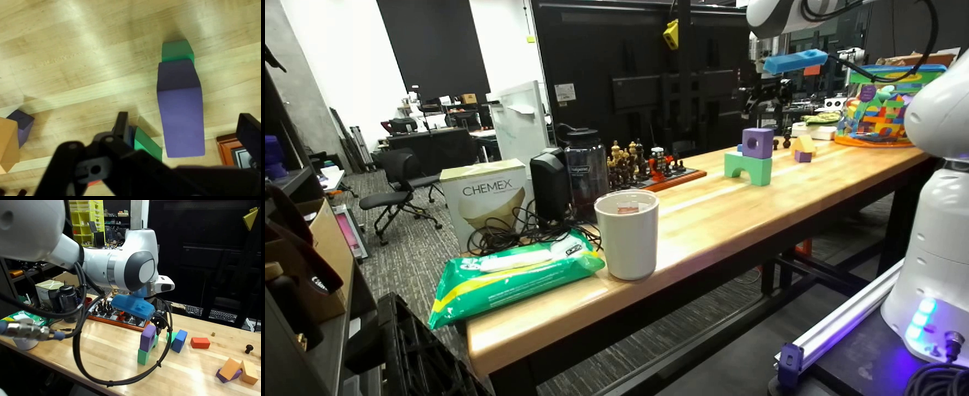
* **the purple block @ [182, 108] depth (m):** 0.16
* **range to the surface at [217, 25] (m):** 0.27
* **farther one between the surface at [79, 176] and the surface at [32, 129]:** surface at [32, 129]
* **sensor-to-surface at [247, 87] distance (m):** 0.30
